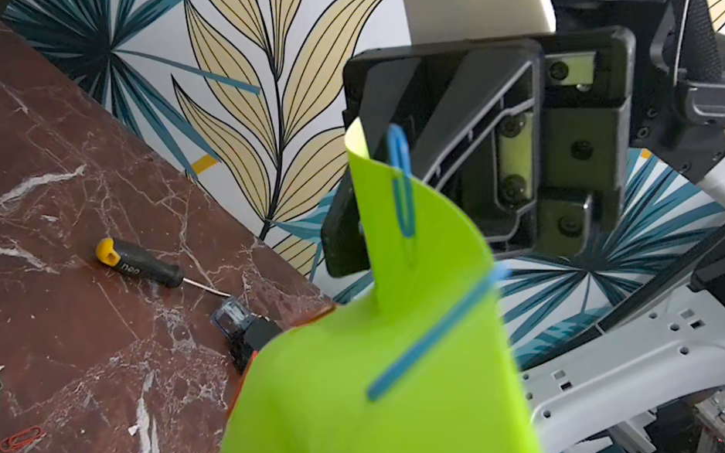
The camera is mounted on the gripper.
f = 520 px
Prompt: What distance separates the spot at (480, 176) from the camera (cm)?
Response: 18.0 cm.

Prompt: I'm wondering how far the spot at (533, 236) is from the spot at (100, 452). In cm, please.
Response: 31.3 cm.

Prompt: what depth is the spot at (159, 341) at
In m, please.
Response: 0.445 m.

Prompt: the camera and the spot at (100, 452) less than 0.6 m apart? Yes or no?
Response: Yes.

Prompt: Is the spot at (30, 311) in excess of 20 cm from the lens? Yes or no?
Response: Yes.

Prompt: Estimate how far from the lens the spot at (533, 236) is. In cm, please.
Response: 19.2 cm.

